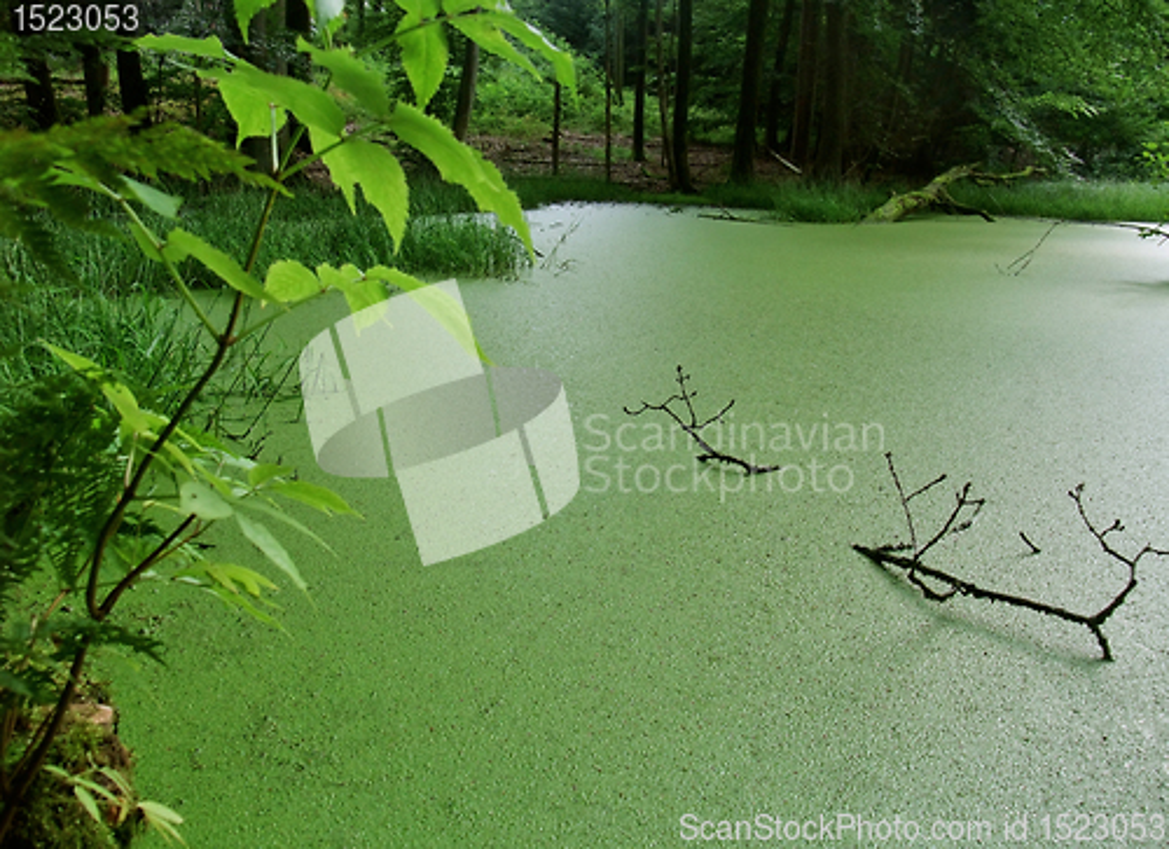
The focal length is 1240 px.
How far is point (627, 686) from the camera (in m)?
3.164
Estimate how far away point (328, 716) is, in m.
3.070
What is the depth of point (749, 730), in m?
3.080
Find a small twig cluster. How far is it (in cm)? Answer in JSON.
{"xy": [700, 426], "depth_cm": 418.7}
